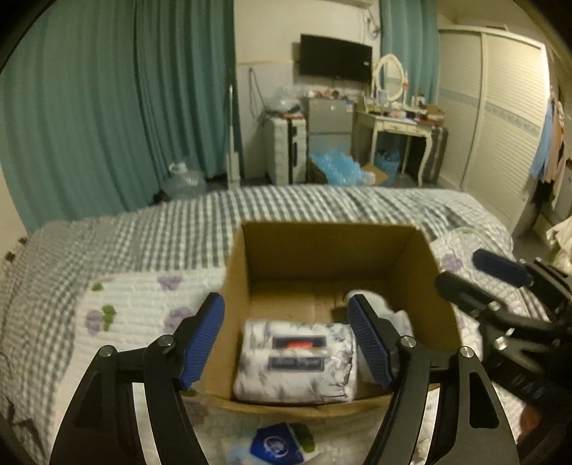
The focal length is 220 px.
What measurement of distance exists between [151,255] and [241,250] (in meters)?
0.219

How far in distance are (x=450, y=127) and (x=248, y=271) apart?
2740 millimetres

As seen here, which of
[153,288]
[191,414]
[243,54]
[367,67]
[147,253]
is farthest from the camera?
[367,67]

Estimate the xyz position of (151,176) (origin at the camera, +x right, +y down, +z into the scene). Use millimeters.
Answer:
(-1250, -604, 1748)

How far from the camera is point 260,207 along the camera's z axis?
0.422m

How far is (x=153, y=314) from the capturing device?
26.1 cm

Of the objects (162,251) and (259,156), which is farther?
(259,156)

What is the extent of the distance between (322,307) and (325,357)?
10.1cm

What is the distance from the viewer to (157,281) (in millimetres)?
299

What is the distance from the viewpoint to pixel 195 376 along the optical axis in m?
0.068

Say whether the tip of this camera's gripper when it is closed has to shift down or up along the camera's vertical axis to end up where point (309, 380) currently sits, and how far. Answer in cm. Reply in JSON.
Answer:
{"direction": "down", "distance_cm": 9.1}

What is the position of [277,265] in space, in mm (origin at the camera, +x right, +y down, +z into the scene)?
(-8, 32, 283)

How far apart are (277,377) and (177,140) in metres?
2.178

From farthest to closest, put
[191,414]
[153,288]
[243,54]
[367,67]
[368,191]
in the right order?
[367,67] > [243,54] > [368,191] > [153,288] > [191,414]

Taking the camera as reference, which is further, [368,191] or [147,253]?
[368,191]

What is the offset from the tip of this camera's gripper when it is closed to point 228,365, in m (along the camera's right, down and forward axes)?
(-0.049, 0.076, 0.039)

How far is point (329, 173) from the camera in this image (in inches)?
57.05

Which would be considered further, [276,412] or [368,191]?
[368,191]

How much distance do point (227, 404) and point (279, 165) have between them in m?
1.754

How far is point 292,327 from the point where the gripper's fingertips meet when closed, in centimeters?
9.6

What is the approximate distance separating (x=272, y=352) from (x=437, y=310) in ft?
0.574

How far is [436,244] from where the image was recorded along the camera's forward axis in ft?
1.163

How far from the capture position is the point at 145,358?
61 mm

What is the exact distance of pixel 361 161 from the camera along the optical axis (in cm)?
199.6

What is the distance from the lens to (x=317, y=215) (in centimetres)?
41.6

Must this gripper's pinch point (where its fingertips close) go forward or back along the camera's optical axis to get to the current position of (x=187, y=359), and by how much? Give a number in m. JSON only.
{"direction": "back", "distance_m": 0.065}

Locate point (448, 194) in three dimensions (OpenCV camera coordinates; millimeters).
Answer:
(469, -133, 493)
